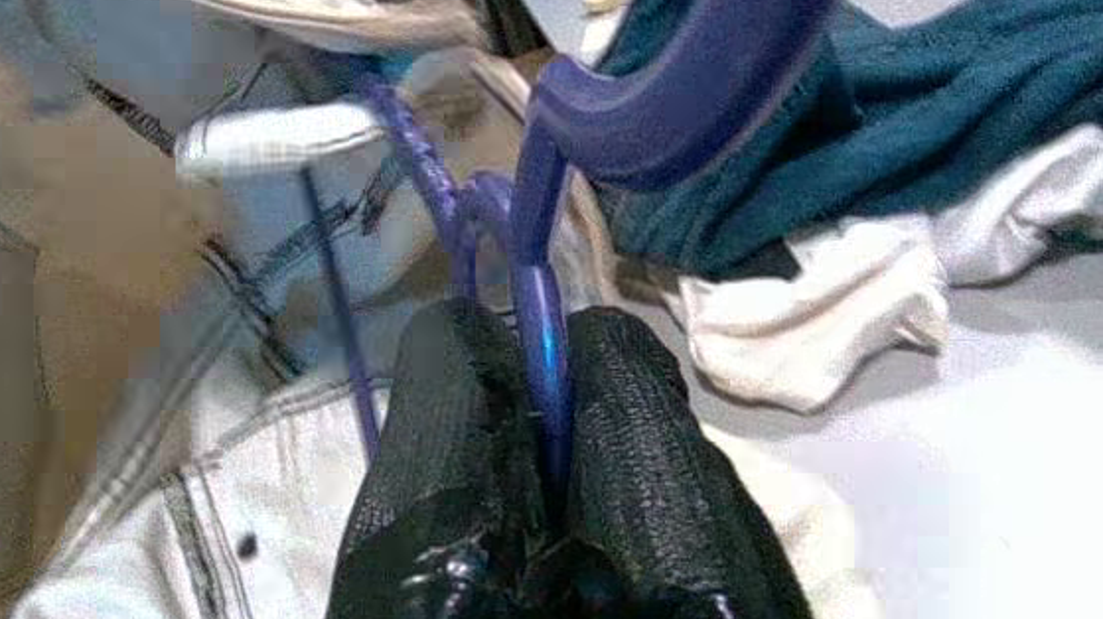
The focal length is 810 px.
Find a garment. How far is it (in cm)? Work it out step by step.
Position in the image: (776, 342)
Opposite edges: (887, 218), (937, 349)
Span in pixels = sqrt((937 - 887)^2 + (349 - 218)^2) = 140 px
Real span: about 5.0 cm
Depth = focal length * real span / span in pixels = 810 * 5.0 / 140 = 28.9 cm
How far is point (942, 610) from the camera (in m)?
0.20
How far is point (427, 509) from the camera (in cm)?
6.1
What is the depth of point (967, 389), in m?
0.26
